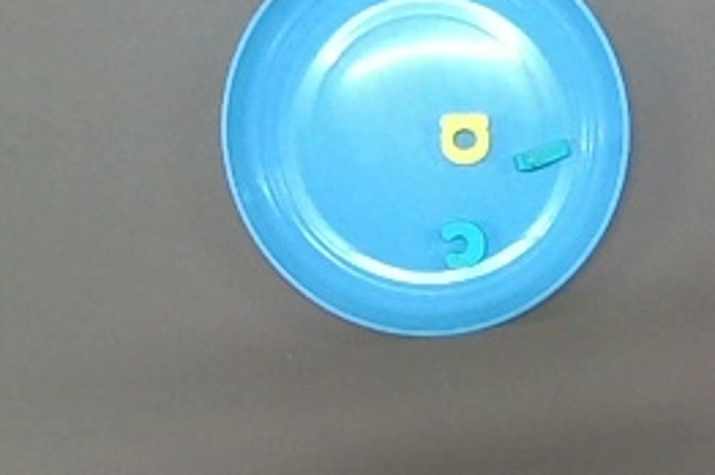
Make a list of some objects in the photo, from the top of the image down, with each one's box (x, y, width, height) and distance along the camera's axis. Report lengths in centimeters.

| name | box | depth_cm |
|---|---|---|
| yellow letter | [439, 112, 52, 55] | 53.1 |
| teal plastic piece | [442, 221, 44, 47] | 53.8 |

